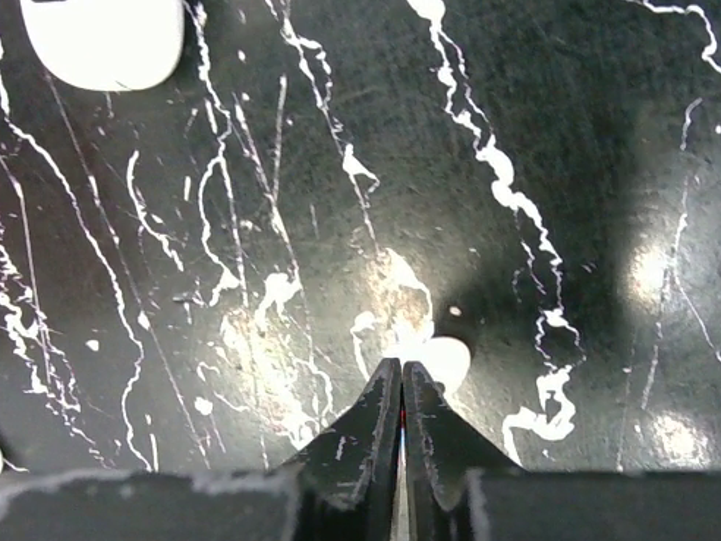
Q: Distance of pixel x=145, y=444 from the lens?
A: roughly 22 centimetres
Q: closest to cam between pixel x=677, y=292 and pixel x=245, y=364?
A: pixel x=677, y=292
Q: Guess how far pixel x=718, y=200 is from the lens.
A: roughly 13 centimetres
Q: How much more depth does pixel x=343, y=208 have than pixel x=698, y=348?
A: roughly 3 centimetres
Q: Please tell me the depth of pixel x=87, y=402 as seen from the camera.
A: roughly 23 centimetres
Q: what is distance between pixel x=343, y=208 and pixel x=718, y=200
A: roughly 10 centimetres
